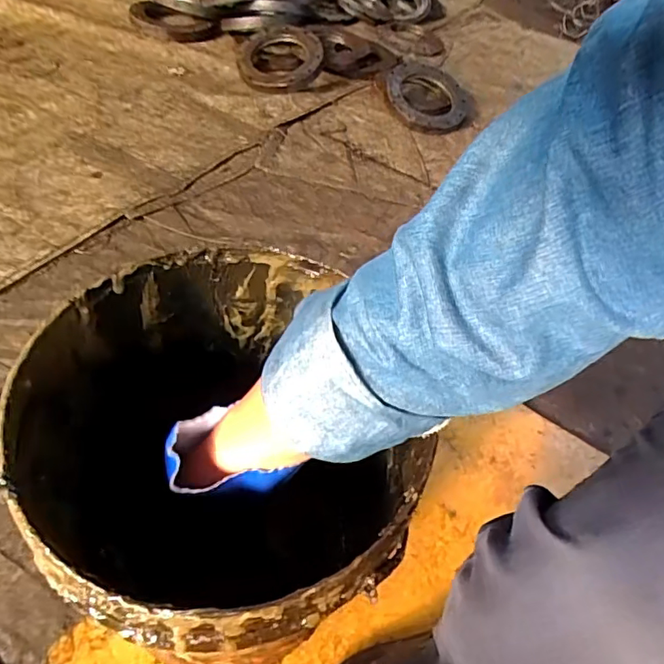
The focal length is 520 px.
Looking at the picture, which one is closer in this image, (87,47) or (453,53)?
(87,47)

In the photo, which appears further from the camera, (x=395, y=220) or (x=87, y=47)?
(x=87, y=47)

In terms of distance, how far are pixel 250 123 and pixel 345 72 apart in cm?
28.7

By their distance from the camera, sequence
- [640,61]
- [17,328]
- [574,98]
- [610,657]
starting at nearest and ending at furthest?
1. [640,61]
2. [574,98]
3. [610,657]
4. [17,328]

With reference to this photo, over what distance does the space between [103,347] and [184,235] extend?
1.726 feet

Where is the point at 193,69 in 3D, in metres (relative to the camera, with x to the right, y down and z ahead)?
(-0.319, -0.607, 1.208)

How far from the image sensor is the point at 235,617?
28.3 cm

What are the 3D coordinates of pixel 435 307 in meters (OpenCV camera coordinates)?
(0.044, -0.011, 0.218)

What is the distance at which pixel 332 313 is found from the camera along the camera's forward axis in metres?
0.28

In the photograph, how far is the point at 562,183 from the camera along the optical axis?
0.557 ft

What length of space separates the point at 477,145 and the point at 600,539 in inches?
7.08

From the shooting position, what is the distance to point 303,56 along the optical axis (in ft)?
3.93

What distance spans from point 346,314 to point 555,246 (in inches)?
4.93

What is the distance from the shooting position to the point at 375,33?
4.325 ft

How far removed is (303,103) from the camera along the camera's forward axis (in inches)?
45.88

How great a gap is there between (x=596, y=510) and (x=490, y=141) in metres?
0.17

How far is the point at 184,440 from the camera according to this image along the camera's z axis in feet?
1.37

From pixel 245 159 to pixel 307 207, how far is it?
6.87 inches

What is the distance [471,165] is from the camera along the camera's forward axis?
0.23 metres

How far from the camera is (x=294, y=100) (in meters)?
1.16

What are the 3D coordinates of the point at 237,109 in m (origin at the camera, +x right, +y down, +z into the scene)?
(-0.206, -0.491, 1.147)

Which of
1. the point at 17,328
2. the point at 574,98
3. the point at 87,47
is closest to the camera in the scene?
the point at 574,98

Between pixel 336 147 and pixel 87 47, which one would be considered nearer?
pixel 336 147
